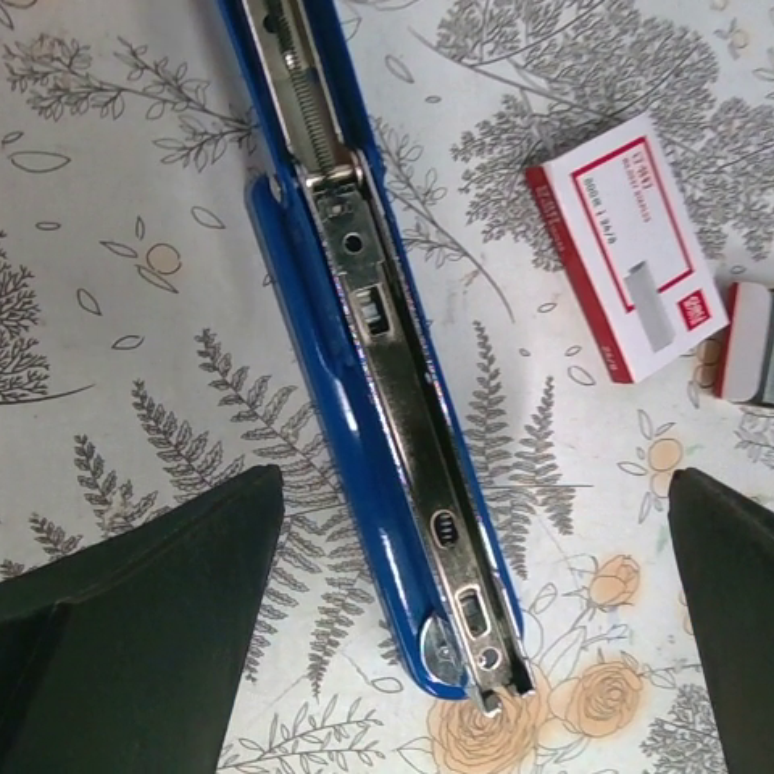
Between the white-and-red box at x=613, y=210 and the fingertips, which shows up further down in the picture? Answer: The fingertips.
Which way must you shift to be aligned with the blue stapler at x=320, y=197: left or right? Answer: Left.
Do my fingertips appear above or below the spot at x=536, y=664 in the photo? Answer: Above.
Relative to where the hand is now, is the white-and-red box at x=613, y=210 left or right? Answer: Right.
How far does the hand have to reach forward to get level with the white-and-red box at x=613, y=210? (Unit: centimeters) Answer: 8.2 cm.
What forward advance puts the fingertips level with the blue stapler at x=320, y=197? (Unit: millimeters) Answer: 48 mm.
